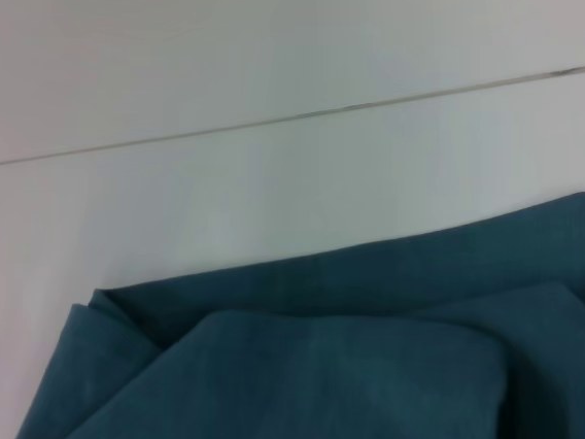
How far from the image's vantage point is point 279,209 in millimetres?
351

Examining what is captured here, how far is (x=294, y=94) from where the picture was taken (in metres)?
0.386

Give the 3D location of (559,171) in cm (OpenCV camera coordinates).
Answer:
(12.0, -2.1, 28.1)

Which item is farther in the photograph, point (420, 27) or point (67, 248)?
point (67, 248)

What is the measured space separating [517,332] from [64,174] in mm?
355

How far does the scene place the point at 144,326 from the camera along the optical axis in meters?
0.340

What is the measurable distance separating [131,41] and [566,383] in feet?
1.358

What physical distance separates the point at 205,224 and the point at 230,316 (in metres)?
0.104

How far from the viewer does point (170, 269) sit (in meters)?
0.372

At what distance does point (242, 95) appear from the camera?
409 mm

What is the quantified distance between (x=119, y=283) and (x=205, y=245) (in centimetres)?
6.4

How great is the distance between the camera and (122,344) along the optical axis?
0.995ft

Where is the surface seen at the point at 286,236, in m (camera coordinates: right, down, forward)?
(-0.003, 0.009, 0.340)

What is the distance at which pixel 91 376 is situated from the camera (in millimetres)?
295

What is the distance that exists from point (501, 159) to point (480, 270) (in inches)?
2.27

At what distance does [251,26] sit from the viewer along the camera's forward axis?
43.6 cm

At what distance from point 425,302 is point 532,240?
0.053 meters

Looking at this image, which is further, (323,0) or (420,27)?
(323,0)

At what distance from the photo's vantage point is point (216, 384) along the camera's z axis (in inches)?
10.10

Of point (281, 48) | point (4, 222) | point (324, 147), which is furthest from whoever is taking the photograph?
point (4, 222)

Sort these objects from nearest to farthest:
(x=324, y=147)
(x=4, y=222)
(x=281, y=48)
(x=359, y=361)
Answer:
(x=359, y=361) → (x=324, y=147) → (x=281, y=48) → (x=4, y=222)

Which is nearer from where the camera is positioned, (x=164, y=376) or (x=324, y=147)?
(x=164, y=376)

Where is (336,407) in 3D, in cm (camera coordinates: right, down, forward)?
(1.6, 7.0, 23.1)
